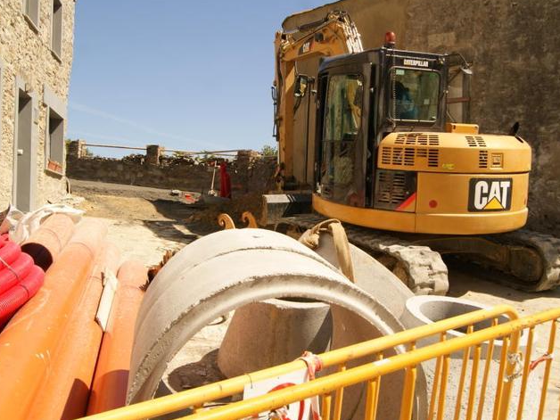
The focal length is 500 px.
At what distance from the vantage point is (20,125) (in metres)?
10.8

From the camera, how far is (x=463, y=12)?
382 inches

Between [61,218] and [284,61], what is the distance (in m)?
5.11

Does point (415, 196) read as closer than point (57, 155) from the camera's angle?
Yes

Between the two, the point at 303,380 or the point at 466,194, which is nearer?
the point at 303,380

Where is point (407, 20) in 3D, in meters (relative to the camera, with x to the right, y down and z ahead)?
(2.72, -4.04, 10.45)

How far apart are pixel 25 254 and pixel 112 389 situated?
1690mm

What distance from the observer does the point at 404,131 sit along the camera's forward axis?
6.23 m

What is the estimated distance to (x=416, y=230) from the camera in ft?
19.4

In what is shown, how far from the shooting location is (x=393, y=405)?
291 cm

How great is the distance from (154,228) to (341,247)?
9.08m

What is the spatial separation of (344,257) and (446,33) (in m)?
8.29

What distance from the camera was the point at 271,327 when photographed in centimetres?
385

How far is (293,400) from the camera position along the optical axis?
1.49 meters

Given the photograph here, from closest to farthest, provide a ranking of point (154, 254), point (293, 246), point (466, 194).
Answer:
point (293, 246) → point (466, 194) → point (154, 254)

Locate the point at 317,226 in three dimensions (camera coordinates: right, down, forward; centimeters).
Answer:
(29, 13, 375)

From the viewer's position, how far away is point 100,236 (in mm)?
5968

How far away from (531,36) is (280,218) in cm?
578

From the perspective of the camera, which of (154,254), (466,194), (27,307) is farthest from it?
(154,254)

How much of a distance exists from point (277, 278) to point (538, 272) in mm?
5719

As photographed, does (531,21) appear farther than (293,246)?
Yes

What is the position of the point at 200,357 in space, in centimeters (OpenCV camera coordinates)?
(-69, 129, 437)

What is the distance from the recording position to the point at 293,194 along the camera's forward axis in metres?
8.57
